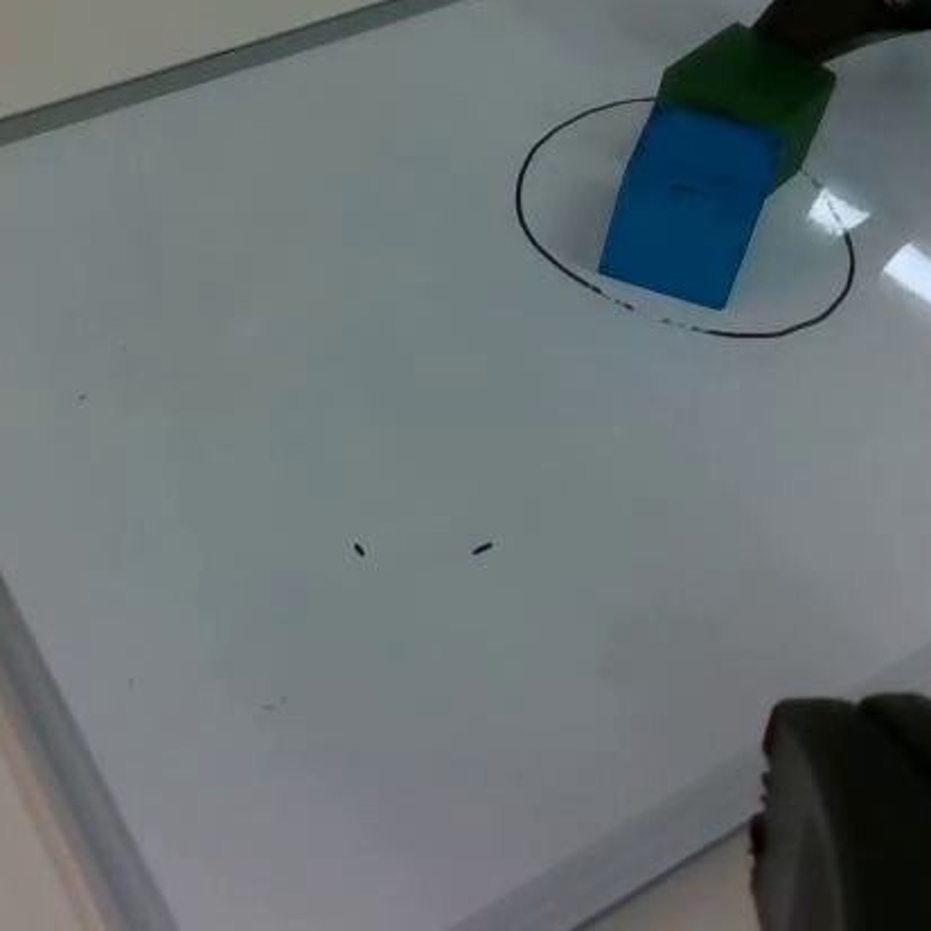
If the hand sits mid-frame, which side of it, right or left, has less room to spare because of the drawn circle at (799, 271)?
Answer: right
Tearing strips off a print of this image starting at its bottom, which of the green cube at (745, 80) or the black hand-drawn circle at (814, 321) is torn away first?
Answer: the black hand-drawn circle
Which way should the green cube at (745, 80) slide to reach the farther side edge of the photo, right or left?
Answer: left
